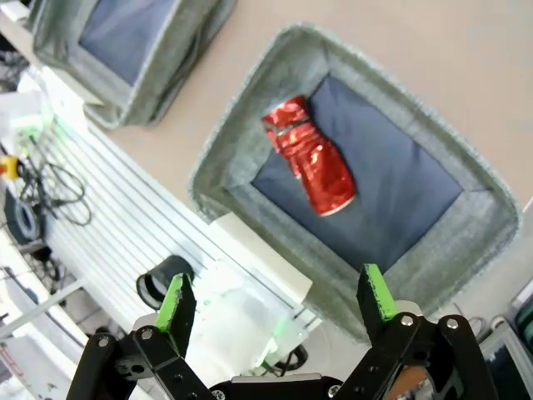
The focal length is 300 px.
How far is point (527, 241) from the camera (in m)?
0.961
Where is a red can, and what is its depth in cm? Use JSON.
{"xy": [315, 162], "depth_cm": 29.8}
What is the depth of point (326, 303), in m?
0.323
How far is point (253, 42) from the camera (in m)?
0.338
